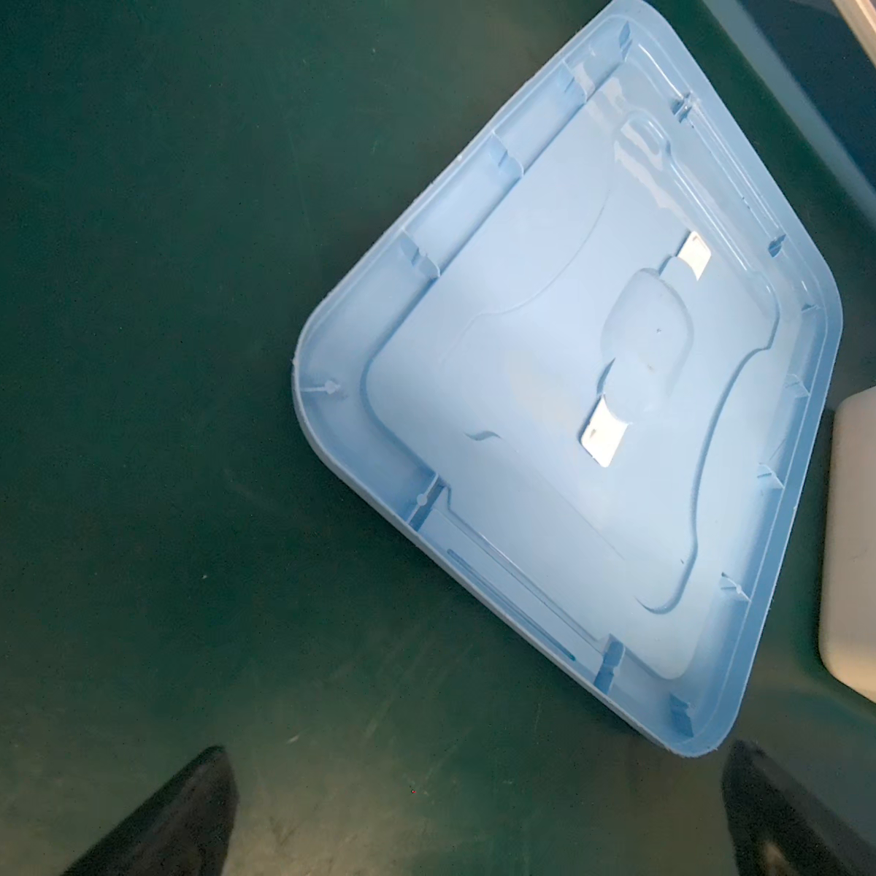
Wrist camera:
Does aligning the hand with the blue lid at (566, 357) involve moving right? Yep
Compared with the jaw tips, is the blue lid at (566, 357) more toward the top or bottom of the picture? Top
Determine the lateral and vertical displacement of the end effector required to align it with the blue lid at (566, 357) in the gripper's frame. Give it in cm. 4.4 cm right; 3.4 cm up
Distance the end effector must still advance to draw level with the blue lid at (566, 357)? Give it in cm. 16.0 cm
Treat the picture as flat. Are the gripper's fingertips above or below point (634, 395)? Below
